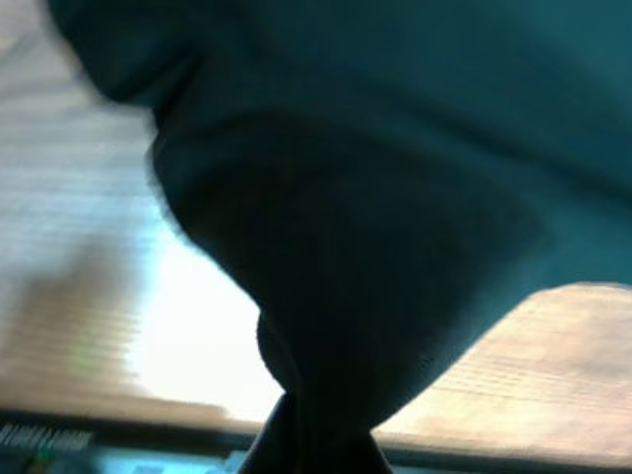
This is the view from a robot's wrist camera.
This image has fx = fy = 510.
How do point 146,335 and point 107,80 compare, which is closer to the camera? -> point 107,80
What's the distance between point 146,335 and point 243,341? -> 51 mm
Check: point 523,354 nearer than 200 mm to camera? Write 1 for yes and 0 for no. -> 0
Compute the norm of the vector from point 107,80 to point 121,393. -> 179 mm
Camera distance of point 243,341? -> 279 mm
